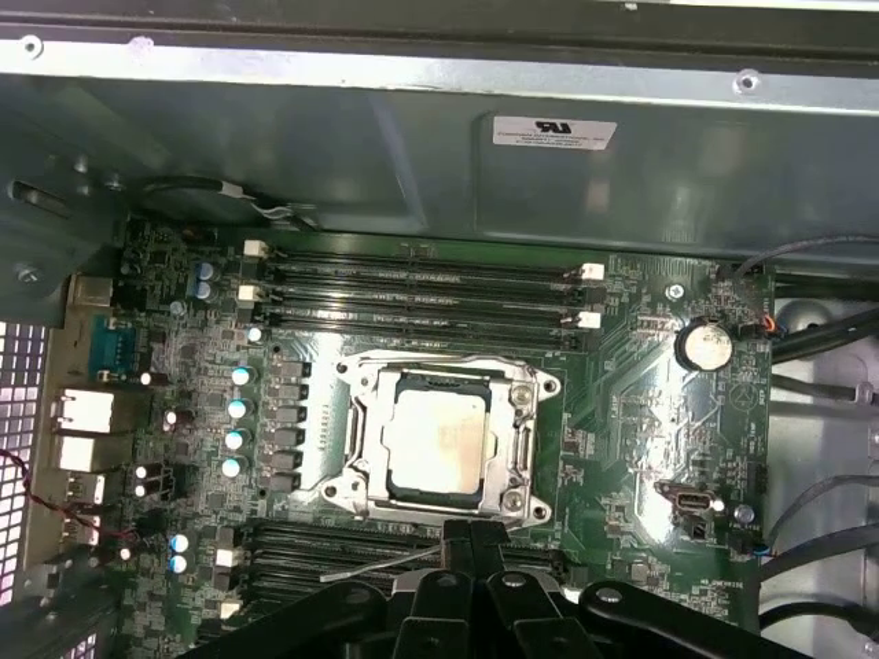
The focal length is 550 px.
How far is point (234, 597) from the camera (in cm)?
23.6
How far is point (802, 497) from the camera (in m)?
0.25
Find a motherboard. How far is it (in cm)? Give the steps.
Location: (359, 391)
Edges: (133, 438), (763, 461)
Size in pixels = sqrt((763 - 133)^2 + (461 - 438)^2) = 630 px
True size ≈ 29.0 cm
Depth = focal length * true size / size in pixels = 550 * 29.0 / 630 = 25.3 cm
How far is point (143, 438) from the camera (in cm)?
25.7
